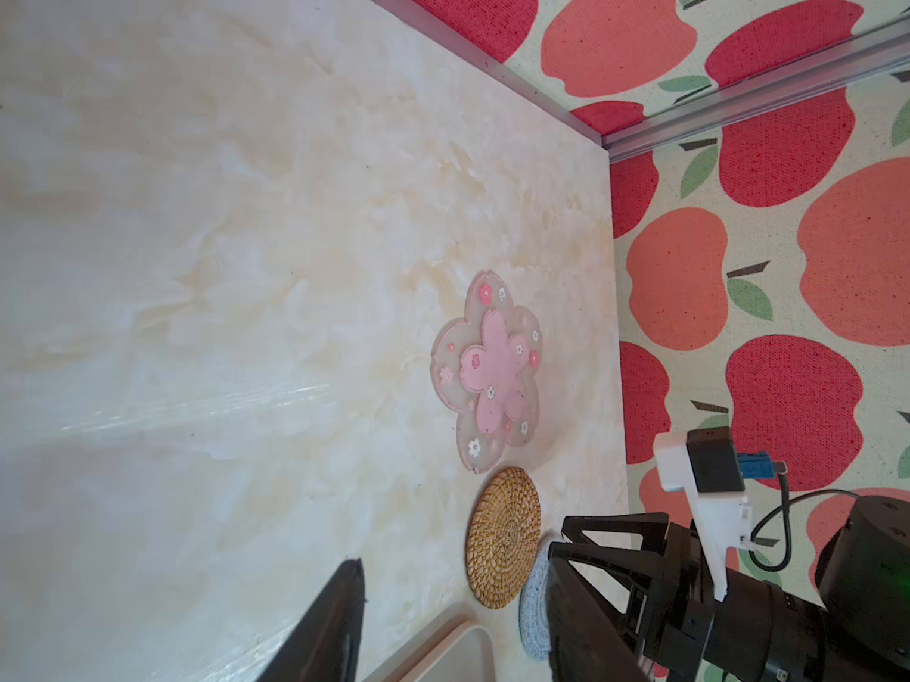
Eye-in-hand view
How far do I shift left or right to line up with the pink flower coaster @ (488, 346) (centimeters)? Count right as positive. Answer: +3
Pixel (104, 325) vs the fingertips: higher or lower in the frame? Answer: Higher
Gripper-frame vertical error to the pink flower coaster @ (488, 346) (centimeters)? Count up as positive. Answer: -6
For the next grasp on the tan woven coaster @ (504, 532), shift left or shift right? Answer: right
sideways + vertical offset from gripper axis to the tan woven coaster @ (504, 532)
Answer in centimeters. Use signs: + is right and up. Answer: [+5, -20]
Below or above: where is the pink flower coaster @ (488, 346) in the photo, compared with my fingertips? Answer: Above
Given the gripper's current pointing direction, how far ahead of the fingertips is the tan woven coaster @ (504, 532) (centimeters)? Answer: 18
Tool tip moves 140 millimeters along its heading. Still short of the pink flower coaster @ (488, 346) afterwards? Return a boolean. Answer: True
